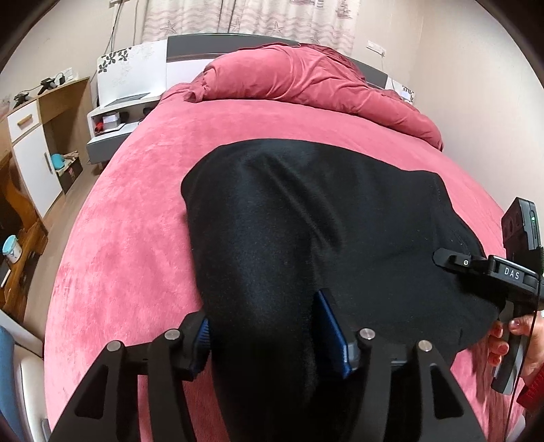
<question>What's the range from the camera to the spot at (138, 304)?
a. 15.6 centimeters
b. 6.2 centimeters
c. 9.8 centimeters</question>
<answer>a.</answer>
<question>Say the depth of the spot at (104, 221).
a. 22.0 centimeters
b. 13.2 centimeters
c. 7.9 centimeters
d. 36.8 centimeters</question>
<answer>a.</answer>
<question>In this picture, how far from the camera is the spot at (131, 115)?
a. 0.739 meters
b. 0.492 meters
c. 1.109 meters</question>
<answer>c.</answer>
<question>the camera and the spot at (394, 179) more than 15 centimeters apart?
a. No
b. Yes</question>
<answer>b.</answer>
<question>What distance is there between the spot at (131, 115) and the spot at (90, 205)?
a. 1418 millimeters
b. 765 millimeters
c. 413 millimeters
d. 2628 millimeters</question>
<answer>a.</answer>
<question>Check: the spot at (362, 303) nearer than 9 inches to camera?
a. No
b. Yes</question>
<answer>b.</answer>
